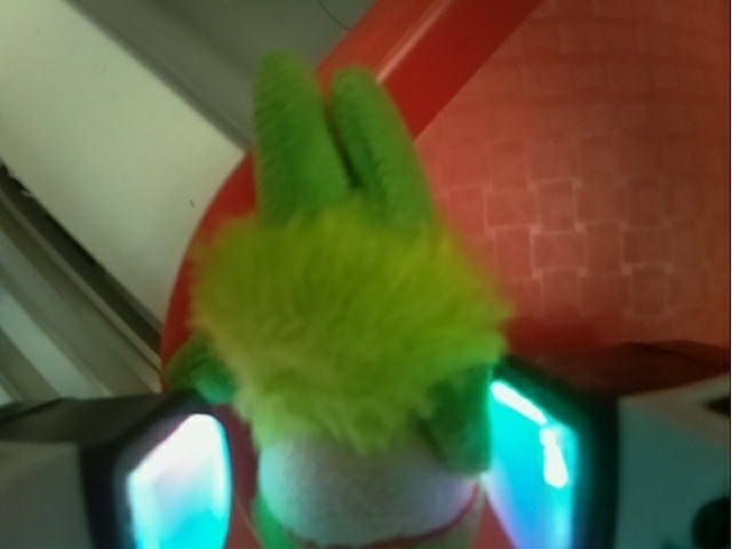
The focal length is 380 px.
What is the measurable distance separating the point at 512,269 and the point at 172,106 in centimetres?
8.7

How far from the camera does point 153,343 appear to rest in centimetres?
8.7

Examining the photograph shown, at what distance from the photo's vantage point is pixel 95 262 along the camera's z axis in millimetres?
92

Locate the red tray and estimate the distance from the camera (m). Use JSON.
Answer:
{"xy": [595, 173], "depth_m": 0.067}

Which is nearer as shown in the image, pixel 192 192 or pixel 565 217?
pixel 565 217

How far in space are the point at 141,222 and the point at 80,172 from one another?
22 mm

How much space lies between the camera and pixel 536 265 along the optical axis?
0.07m

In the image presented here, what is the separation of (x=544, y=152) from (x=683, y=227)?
0.03 m

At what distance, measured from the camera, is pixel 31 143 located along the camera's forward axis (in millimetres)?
93

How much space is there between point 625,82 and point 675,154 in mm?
17

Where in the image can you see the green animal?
[344, 320]

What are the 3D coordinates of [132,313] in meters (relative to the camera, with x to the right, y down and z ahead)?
(-0.052, 0.008, 0.090)

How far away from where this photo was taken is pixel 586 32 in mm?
67

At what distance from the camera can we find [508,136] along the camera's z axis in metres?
0.07

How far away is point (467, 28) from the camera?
63 millimetres

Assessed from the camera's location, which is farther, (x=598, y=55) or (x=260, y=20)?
(x=260, y=20)

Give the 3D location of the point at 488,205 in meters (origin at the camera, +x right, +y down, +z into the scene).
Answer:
(0.026, -0.014, 0.069)

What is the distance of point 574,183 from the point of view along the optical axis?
0.07 m
